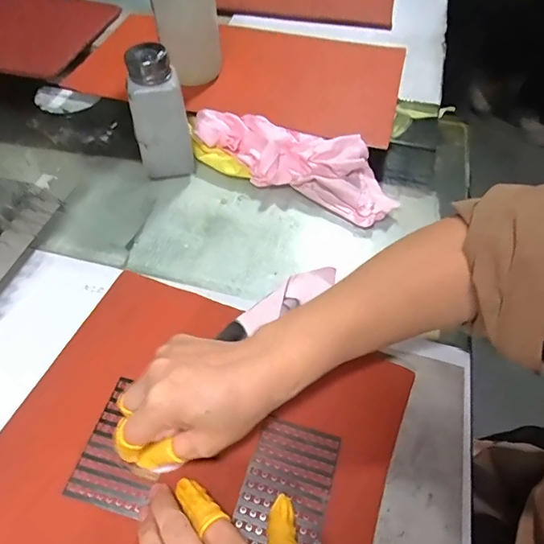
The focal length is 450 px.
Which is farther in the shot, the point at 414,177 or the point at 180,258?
the point at 414,177

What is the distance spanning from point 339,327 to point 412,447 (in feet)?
0.361

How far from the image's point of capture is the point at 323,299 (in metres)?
0.312

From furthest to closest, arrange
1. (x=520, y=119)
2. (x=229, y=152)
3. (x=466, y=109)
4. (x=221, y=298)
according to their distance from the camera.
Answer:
(x=466, y=109), (x=520, y=119), (x=229, y=152), (x=221, y=298)

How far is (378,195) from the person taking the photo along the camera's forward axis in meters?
0.479

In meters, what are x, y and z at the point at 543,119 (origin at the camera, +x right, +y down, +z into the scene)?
(1.059, -0.594, 1.752)

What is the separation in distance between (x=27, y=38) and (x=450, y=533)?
2.348ft

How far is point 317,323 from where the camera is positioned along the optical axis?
0.297m

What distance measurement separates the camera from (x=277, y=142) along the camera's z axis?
479 millimetres

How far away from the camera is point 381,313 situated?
297 mm

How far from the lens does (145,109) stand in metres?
0.427

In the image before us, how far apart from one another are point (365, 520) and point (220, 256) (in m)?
0.254

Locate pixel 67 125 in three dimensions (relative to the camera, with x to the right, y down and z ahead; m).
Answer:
(-0.251, -0.179, 0.551)

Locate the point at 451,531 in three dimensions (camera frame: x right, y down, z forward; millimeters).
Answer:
(116, 168, 290)

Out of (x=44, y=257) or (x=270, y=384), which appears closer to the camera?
(x=270, y=384)

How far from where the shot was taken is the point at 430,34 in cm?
63.0

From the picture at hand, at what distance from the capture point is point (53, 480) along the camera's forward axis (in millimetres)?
299

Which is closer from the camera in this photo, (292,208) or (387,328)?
(387,328)

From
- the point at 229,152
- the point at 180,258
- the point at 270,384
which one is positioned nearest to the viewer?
the point at 270,384

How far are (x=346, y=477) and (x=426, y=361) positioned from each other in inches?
4.53

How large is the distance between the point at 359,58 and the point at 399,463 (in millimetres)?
526

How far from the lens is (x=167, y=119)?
0.443m

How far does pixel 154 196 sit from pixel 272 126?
14.8 centimetres
